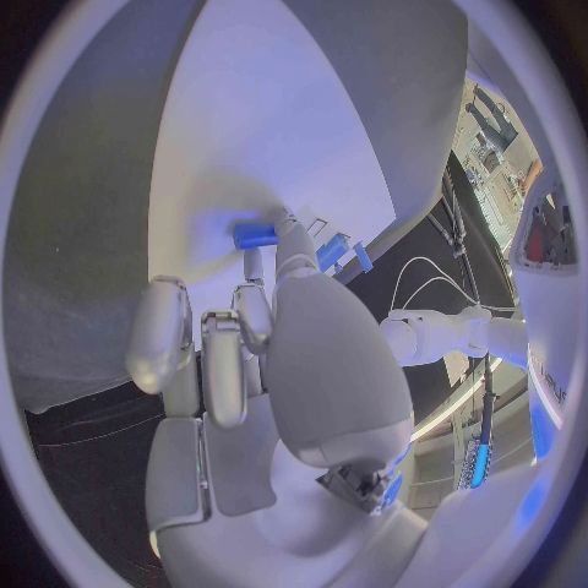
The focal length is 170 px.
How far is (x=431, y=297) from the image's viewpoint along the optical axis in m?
0.562

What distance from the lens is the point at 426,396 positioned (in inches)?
31.35

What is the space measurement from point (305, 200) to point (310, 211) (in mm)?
16

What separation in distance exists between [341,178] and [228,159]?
0.091 m

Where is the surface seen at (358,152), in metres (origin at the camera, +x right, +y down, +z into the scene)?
(0.053, -0.084, 0.099)

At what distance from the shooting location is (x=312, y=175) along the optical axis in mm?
103

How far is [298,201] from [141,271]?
12.2cm

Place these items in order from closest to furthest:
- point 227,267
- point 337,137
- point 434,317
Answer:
point 337,137 < point 227,267 < point 434,317

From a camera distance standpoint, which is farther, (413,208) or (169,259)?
(413,208)

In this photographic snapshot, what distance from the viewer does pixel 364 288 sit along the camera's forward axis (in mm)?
689

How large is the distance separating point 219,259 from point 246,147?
77 millimetres

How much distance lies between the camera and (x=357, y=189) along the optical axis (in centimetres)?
14.0

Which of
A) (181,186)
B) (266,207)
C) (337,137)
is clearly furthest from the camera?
(266,207)

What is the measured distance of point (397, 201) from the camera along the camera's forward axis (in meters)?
0.214

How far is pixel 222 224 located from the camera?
9.9 cm

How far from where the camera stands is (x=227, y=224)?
101 millimetres

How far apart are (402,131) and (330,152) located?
0.080 metres

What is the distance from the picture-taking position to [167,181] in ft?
0.182

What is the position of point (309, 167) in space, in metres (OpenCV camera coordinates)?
(0.014, -0.066, 0.095)

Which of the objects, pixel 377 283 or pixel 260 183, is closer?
pixel 260 183

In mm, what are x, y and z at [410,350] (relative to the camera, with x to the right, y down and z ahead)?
(271, 101, 295)

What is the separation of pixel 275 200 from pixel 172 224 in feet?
0.218
